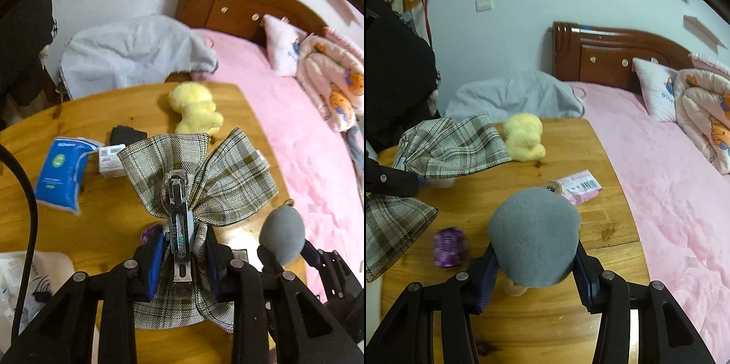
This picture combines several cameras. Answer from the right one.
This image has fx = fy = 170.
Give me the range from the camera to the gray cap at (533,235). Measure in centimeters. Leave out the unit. 9.6
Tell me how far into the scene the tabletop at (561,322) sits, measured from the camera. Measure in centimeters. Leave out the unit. 14.8
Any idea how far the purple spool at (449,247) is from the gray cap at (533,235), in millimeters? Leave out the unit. 156
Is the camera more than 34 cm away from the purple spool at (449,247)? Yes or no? No
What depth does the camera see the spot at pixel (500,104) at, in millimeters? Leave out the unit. 612
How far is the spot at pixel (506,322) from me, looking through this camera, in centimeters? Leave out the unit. 14.5
